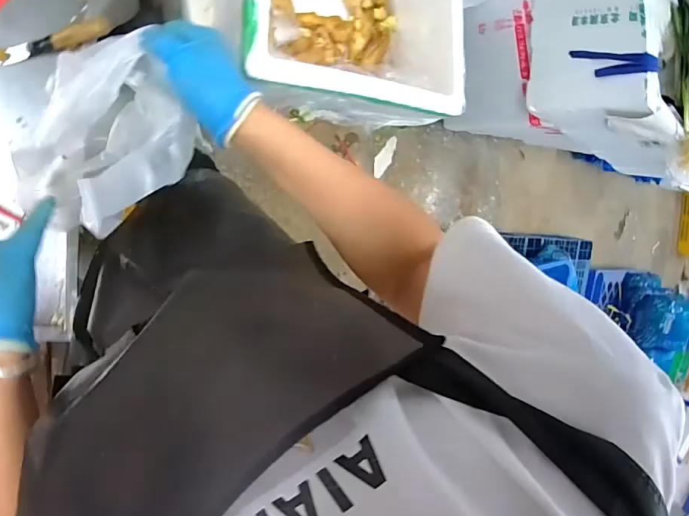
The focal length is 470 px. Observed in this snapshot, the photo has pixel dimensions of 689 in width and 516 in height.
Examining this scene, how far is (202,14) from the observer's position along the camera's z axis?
66.4 centimetres

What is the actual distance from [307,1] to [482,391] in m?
0.779

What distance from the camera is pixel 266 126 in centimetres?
37.0

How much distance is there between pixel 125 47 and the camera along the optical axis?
1.150 feet

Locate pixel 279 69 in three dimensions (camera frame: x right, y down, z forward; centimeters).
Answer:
(-7.2, -23.1, 53.6)

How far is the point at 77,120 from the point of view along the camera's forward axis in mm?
357

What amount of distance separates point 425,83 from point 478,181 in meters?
1.347

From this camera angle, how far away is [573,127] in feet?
3.703

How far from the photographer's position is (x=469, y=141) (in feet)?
6.165

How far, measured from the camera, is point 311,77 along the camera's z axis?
1.822 feet

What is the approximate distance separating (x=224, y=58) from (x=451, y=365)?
12.10 inches

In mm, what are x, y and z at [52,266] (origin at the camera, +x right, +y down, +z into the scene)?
(-374, 14, 520)

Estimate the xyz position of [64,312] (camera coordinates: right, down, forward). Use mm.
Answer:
(-362, 76, 529)

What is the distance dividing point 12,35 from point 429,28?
0.650m

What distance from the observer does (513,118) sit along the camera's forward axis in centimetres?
128.7

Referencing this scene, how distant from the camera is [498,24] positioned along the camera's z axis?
1.284 meters

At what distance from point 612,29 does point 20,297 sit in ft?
3.915
